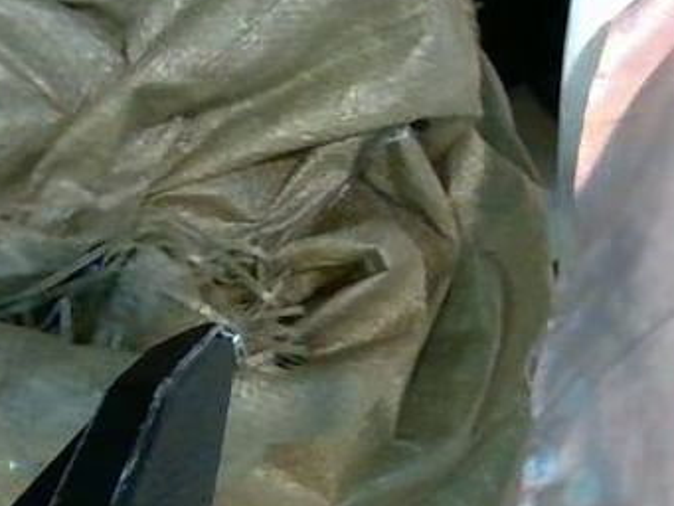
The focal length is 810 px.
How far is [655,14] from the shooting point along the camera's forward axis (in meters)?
0.339

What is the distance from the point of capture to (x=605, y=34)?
0.349 m

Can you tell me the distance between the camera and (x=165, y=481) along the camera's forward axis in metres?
0.088

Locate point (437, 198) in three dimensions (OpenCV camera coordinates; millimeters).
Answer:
(52, -28, 410)

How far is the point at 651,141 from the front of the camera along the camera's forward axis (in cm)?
30.0

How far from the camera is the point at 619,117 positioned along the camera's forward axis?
0.328m

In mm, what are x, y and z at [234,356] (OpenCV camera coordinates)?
(-14, 14, 112)

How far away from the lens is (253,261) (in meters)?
0.385

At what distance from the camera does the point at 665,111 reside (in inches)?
11.98

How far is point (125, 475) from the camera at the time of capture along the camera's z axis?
0.078 metres

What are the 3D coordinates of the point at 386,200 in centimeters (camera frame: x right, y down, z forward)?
(2.6, -2.7, 41.6)

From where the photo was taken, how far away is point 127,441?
82mm
